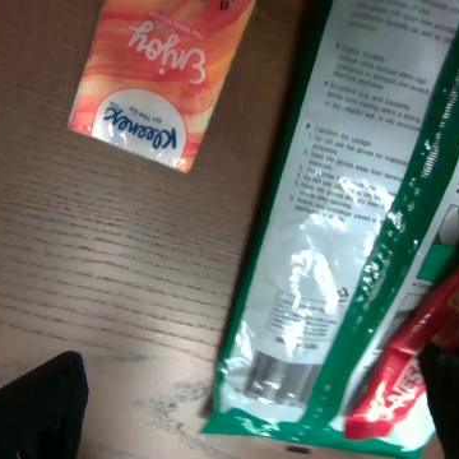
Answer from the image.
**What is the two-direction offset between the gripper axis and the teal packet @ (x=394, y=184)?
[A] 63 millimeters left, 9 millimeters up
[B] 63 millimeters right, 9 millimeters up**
B

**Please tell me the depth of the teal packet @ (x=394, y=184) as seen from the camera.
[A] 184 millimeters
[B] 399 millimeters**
A

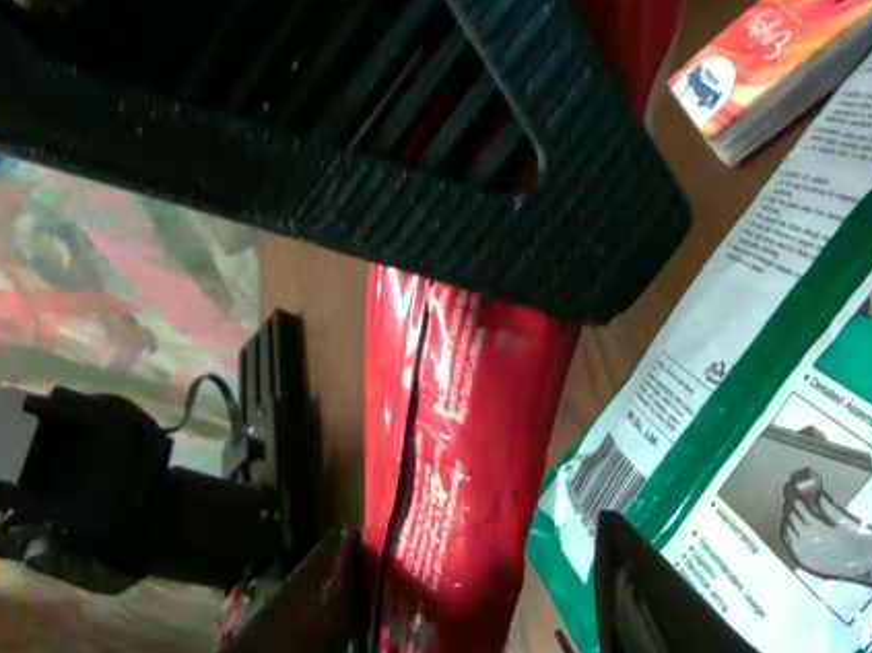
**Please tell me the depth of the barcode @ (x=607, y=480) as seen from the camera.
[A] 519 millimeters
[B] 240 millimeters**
B

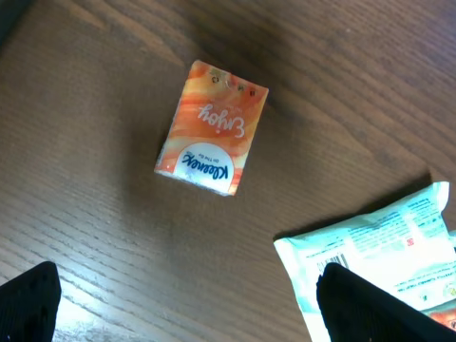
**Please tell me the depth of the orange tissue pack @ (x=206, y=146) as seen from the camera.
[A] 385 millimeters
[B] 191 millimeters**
B

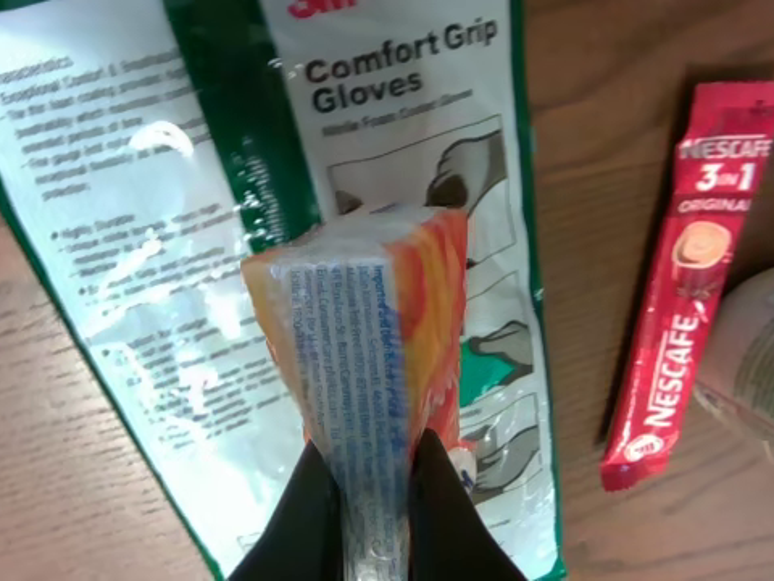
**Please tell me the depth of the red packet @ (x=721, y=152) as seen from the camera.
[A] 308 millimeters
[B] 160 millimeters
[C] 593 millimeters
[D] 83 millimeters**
B

